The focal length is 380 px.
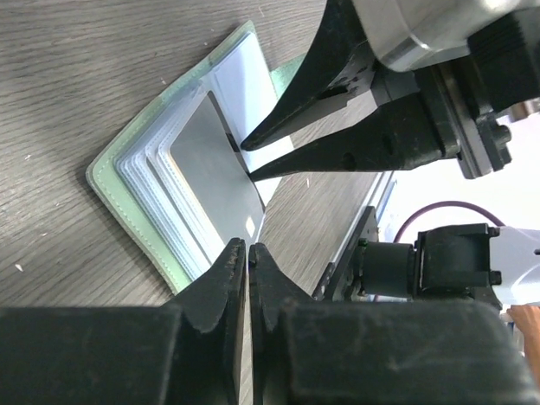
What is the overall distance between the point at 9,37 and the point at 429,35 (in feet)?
0.410

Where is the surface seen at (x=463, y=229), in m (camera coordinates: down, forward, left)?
(0.028, 0.386, -0.195)

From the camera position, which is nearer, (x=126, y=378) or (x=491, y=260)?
(x=126, y=378)

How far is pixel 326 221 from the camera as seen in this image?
382 mm

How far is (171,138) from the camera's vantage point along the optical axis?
0.509 ft

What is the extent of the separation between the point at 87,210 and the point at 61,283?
0.093 feet

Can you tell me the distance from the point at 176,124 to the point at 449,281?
0.319 m

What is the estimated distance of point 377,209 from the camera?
0.576 m

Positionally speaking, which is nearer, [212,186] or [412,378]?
[412,378]

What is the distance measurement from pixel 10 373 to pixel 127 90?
0.149 metres

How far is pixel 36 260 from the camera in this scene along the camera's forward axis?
4.88 inches

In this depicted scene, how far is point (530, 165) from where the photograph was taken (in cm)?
61.2

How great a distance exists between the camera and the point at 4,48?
115mm

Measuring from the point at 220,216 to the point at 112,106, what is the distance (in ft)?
0.232

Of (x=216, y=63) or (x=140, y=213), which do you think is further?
(x=216, y=63)

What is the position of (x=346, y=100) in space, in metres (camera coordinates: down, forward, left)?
(-0.051, 0.189, -0.038)

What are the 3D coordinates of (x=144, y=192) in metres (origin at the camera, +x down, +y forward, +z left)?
(-0.004, 0.151, 0.051)

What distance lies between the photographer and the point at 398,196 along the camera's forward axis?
0.723 m

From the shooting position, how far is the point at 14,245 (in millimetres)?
117

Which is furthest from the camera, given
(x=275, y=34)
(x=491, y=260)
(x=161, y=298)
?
(x=491, y=260)

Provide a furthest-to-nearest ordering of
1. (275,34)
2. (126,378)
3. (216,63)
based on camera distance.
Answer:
(275,34) > (216,63) > (126,378)

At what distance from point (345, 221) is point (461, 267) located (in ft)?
0.420

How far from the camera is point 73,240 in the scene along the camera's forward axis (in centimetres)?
13.6
